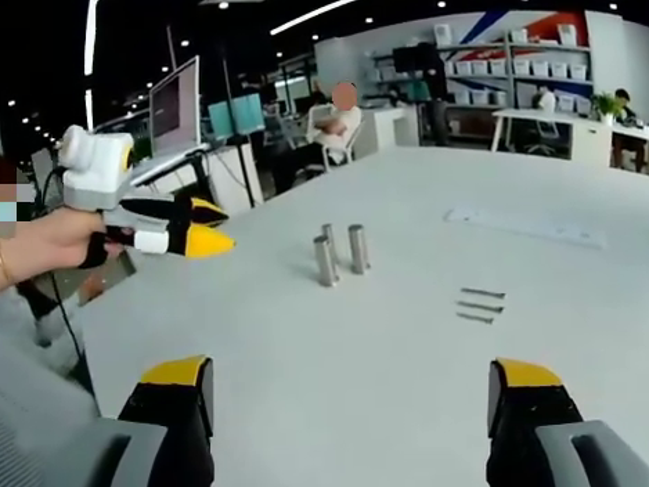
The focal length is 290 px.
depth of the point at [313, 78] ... 566cm
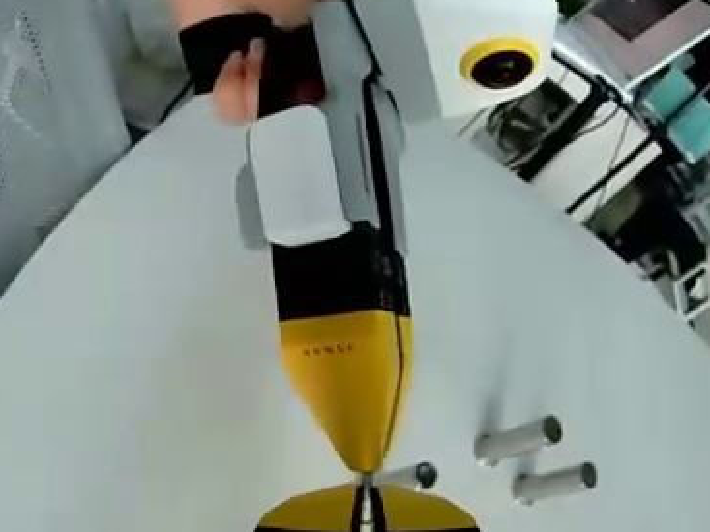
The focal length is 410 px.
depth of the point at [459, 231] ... 38cm
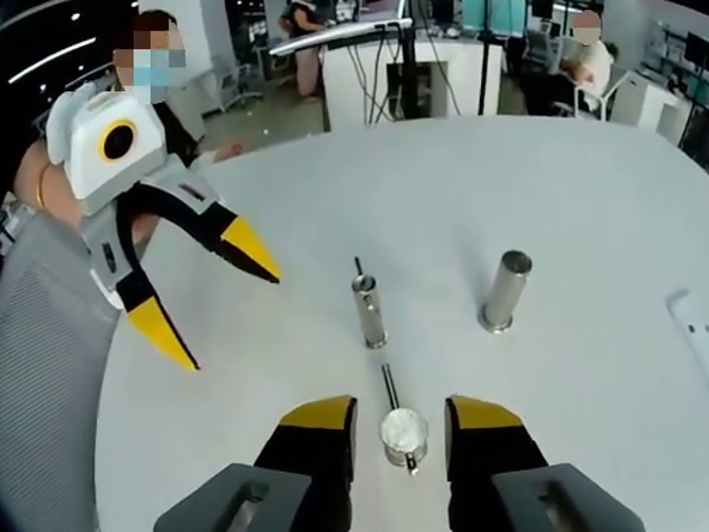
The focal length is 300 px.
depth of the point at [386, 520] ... 12cm
